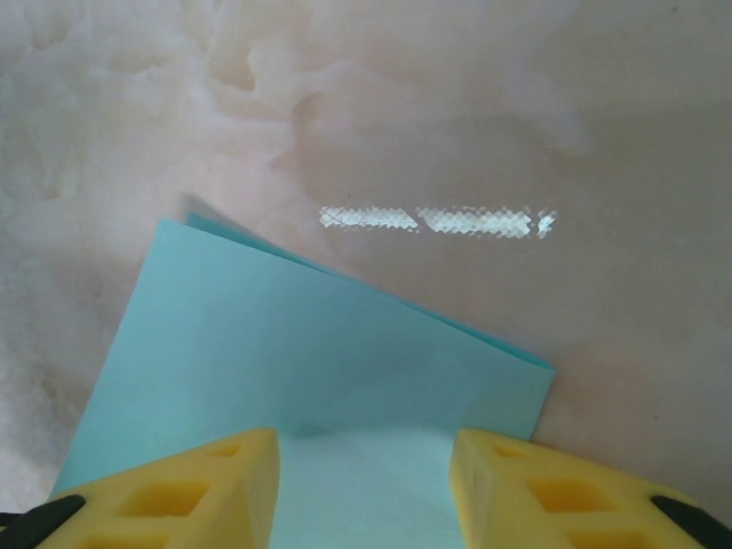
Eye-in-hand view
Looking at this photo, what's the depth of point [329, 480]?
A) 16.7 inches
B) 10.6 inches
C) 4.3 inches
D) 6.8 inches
C) 4.3 inches
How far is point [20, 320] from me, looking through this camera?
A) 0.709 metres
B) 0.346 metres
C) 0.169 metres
C) 0.169 metres
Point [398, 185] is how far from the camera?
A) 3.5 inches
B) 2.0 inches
A) 3.5 inches
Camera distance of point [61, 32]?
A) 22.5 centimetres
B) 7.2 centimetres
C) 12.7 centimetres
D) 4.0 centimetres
C) 12.7 centimetres
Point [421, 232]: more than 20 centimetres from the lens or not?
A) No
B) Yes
A) No
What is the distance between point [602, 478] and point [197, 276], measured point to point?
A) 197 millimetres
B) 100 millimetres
B) 100 millimetres
